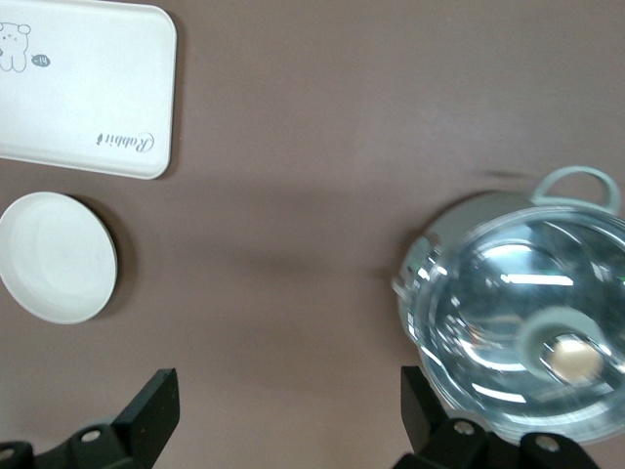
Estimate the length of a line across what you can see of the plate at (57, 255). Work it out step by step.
True size ≈ 20.5 cm
Edges: (59, 193), (59, 323)
Size in the image = 323 - 193 = 130 px
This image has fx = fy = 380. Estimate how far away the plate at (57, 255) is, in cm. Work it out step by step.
Distance = focal length × true size / size in the image = 380 × 20.5 / 130 = 59.9 cm
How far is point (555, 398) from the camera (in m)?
0.402
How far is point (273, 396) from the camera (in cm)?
56.4
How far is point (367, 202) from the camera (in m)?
0.490
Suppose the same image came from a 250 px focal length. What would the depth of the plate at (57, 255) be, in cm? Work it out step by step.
Distance = focal length × true size / size in the image = 250 × 20.5 / 130 = 39.4 cm
